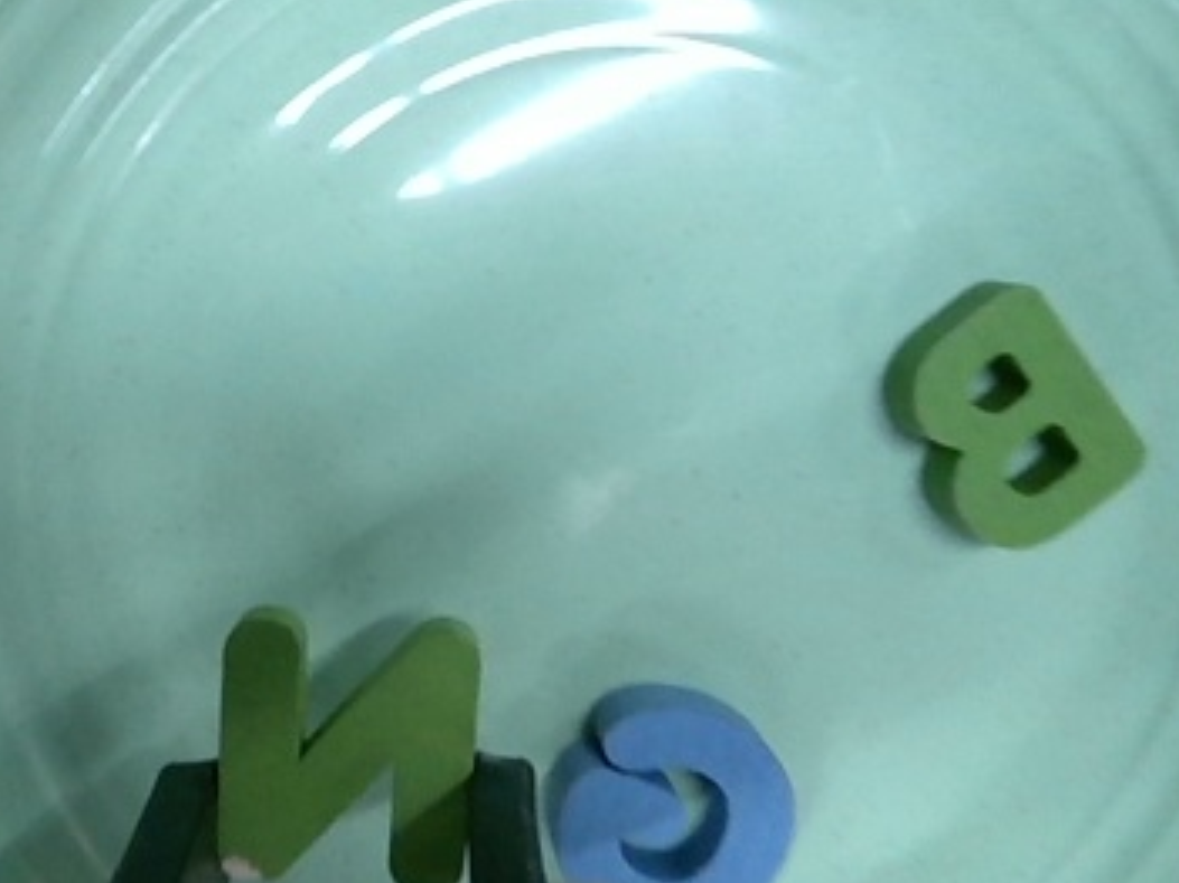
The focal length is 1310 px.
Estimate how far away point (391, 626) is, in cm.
16.9
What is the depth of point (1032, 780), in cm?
17.3
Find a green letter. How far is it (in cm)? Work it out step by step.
Position in the image: (408, 720)
Endpoints: (219, 743), (474, 758)
Apparent size = √((474 - 219)² + (758 - 743)²) = 255 px
True size ≈ 3.0 cm
Depth = focal length · true size / apparent size = 1310 · 3.0 / 255 = 15.4 cm
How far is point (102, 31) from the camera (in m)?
0.15
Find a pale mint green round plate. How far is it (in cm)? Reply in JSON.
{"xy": [424, 199], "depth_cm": 16.2}
